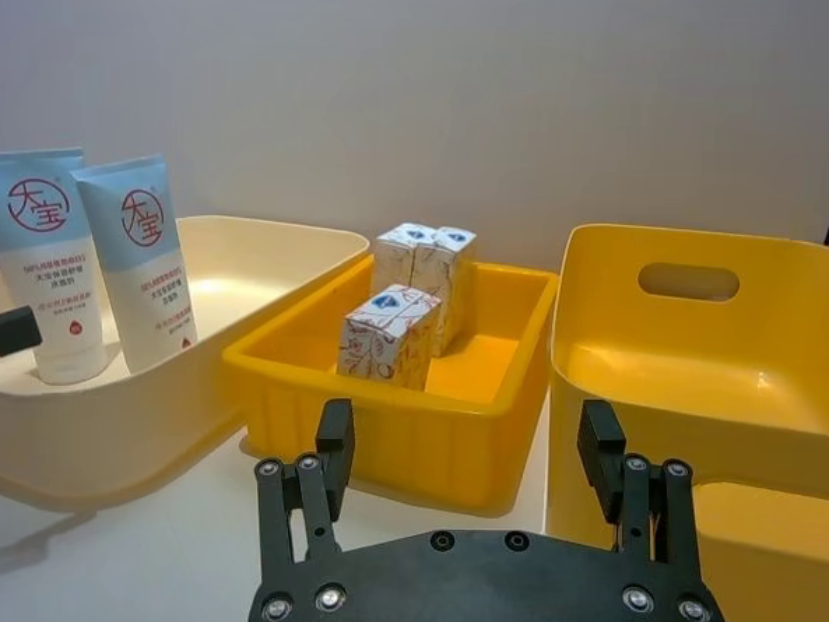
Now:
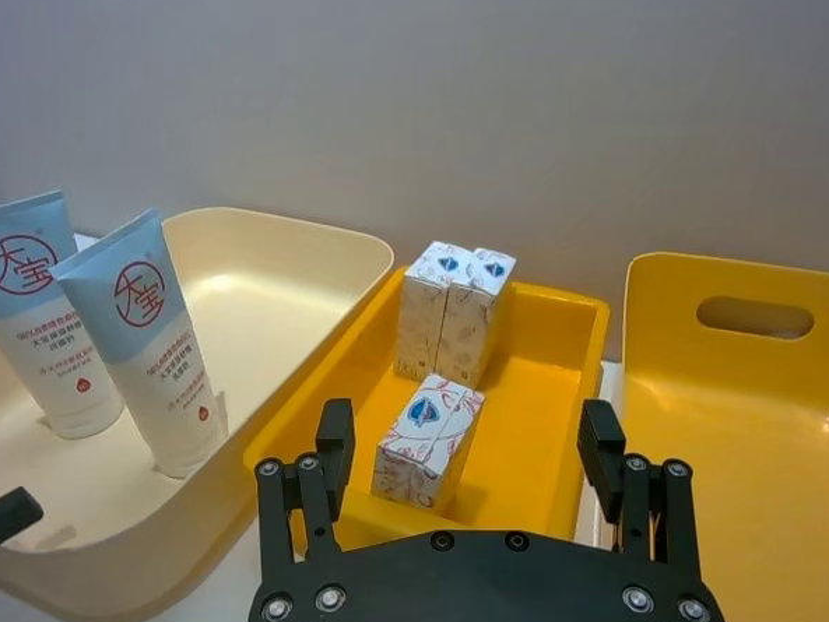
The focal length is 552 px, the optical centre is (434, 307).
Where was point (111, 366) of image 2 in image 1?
[109, 276]
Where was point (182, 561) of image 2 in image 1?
[155, 450]
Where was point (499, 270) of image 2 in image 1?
[461, 238]
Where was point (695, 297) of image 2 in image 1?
[636, 264]
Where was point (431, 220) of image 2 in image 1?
[403, 214]
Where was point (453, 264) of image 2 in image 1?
[420, 235]
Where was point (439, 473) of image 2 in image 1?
[397, 336]
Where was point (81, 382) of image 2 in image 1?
[74, 324]
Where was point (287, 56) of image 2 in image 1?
[283, 75]
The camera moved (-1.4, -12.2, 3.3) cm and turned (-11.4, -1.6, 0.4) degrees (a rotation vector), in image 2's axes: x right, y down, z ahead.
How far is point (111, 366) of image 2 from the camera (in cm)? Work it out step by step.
Same point in image 1: (109, 276)
Lens distortion: small
Without the rotation = (109, 276) rotated by (11.4, 1.6, -0.4) degrees = (119, 167)
Disparity in y = 167 - 366 = -199 px
Pixels from centre = 167 - 307 = -140 px
Depth = (focal length × move down - pixels from centre × move ahead) / disparity = (552 × (-12.2) - (-140) × 3.3) / (-199) = (-6734.4 - (-462)) / (-199) = -6272.4 / (-199) = 31.5 cm
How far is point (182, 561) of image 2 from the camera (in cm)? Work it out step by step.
Same point in image 1: (155, 450)
Lens distortion: small
Without the rotation = (155, 450) rotated by (11.4, 1.6, -0.4) degrees = (183, 338)
Disparity in y = 338 - 561 = -223 px
Pixels from centre = 338 - 307 = 31 px
Depth = (focal length × move down - pixels from centre × move ahead) / disparity = (552 × (-12.2) - 31 × 3.3) / (-223) = (-6734.4 - 102.3) / (-223) = -6836.7 / (-223) = 30.7 cm
